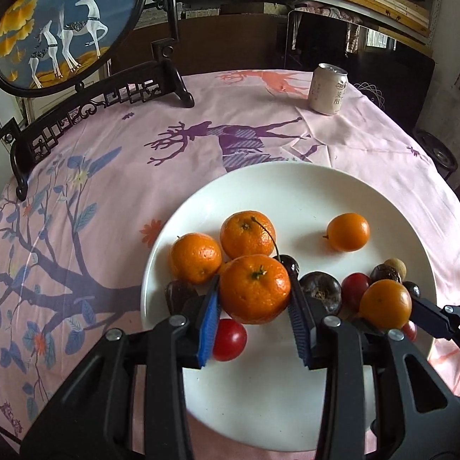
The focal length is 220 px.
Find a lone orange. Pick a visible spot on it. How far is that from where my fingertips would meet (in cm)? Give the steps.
Where the fingertips would meet: pixel (253, 281), depth: about 13.1 cm
Lone orange: pixel (348, 232), depth: about 17.5 cm
Ahead = object depth - fingertip depth = 17.5 - 13.1 = 4.4 cm
Right of the fingertips: about 8.2 cm
Down from the fingertips: about -2.8 cm
Total distance = sqrt(ahead^2 + right^2 + down^2) = sqrt(4.4^2 + 8.2^2 + (-2.8)^2) = 9.7 cm
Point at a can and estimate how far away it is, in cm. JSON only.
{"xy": [328, 88], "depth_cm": 30.5}
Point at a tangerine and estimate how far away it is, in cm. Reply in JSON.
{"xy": [254, 288], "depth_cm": 10.9}
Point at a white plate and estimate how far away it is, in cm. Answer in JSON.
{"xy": [289, 406], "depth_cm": 12.1}
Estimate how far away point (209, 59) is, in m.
0.779
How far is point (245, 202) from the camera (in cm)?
20.9
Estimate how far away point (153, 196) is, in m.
0.219
